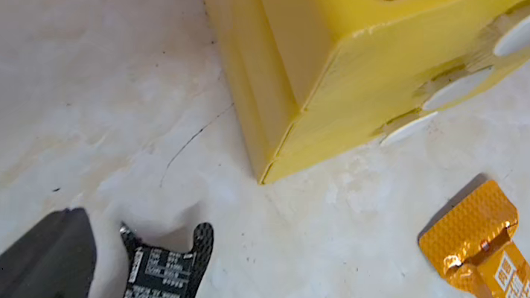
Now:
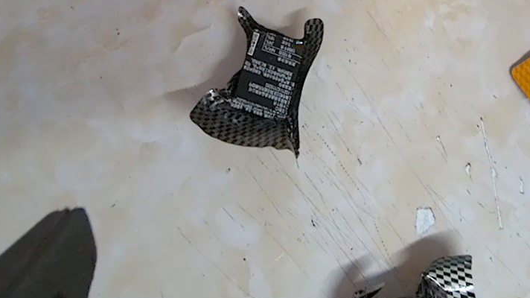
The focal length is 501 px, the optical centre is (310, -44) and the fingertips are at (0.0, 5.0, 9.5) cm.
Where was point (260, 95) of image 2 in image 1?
out of view
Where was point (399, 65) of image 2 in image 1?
[301, 255]
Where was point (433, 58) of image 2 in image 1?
[337, 240]
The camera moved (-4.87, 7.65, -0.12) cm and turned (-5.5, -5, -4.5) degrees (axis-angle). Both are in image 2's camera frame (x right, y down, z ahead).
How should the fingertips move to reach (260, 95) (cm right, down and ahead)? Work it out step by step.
Match in image 1: out of view, so can't triangulate
Depth by eye ≈ 28.5 cm
Right of the camera ≈ -2.8 cm
Down from the camera ≈ 7.4 cm
From the fingertips = (right, down, depth) − fingertips = (-2.8, 7.4, 28.5) − (0.0, 5.0, 9.5) = (-2.8, 2.4, 19.0) cm
Between the fingers? no
